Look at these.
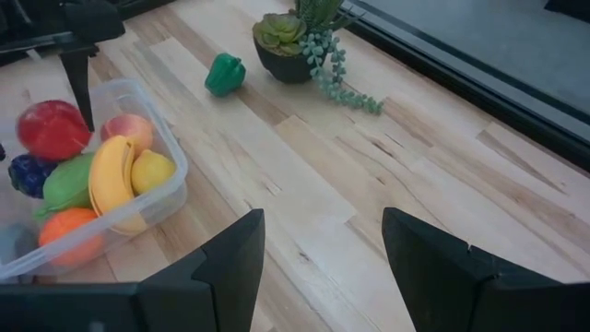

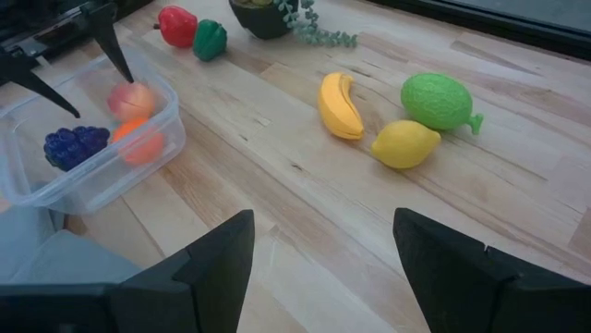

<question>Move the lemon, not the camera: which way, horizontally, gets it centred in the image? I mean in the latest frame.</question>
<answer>left</answer>
